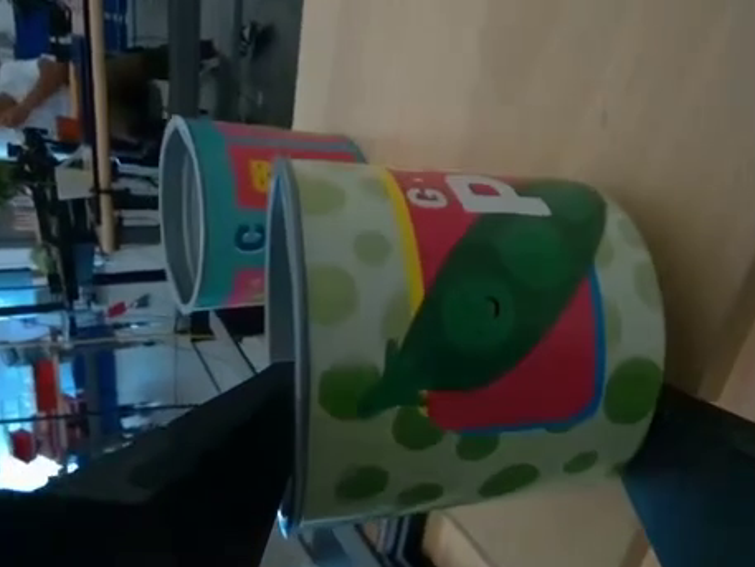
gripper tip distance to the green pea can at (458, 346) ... 1.4 inches.
